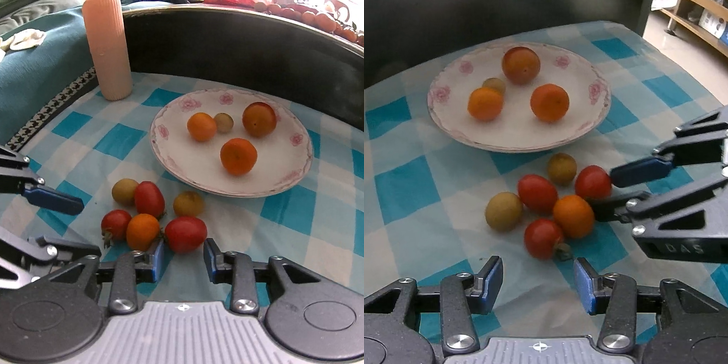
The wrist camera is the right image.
**Question:** Quick one: depth of the round red tomato at x=542, y=238 in centimeters?
**Answer:** around 17.4 cm

**Question:** please estimate depth for the point at x=454, y=246
Report lengths in centimeters.
**Answer:** around 18.7 cm

**Question:** Tell me if the point at x=481, y=275 is nearer to the camera than 7 cm.
**Answer:** no

